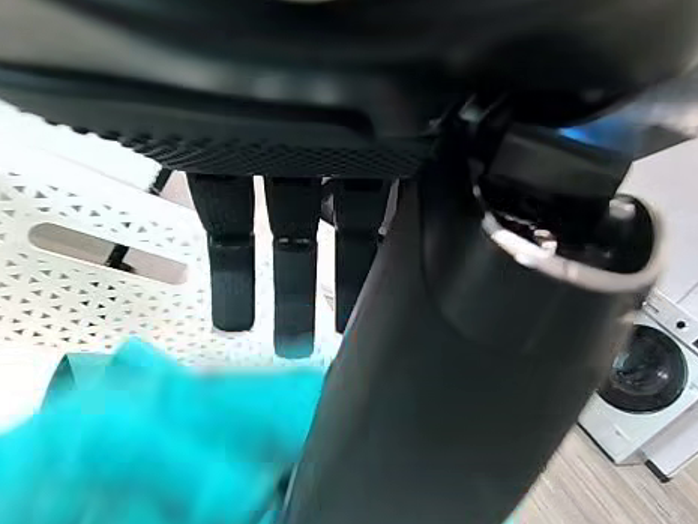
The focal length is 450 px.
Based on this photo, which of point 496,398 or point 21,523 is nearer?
point 496,398

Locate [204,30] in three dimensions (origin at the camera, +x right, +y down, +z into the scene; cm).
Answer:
(-1.6, -2.5, 4.9)

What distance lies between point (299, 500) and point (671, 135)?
3.87 inches

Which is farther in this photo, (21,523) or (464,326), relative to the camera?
(21,523)

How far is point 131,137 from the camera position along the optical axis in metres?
0.069

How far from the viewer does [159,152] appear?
8.1 cm

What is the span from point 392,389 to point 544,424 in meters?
0.024

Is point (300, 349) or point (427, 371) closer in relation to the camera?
point (427, 371)

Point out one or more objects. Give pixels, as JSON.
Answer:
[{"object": "teal cloth", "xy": [66, 488]}]

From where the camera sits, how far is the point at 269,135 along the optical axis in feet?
0.217

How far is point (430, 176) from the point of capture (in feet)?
0.241

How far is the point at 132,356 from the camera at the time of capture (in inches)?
8.01

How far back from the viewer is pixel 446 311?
0.227 feet

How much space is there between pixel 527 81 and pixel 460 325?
1.35 inches

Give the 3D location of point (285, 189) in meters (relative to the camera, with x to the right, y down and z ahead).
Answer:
(-0.019, -0.021, 0.133)

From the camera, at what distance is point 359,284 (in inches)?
6.01

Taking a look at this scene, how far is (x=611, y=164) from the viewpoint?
0.220ft
